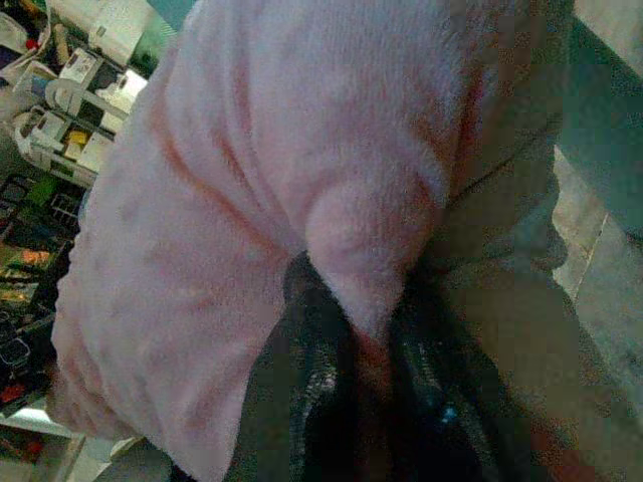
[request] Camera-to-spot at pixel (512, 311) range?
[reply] 10.0 cm
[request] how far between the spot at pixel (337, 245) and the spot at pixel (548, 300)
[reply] 7.0 cm
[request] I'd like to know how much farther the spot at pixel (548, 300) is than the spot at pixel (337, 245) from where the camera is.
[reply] 3.8 cm
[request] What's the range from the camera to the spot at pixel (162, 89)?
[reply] 13.4 cm
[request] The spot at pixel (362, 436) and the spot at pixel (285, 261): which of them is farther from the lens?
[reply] The spot at pixel (285, 261)
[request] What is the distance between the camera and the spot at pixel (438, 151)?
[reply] 6.9 cm
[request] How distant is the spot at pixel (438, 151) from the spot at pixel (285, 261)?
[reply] 5.0 cm
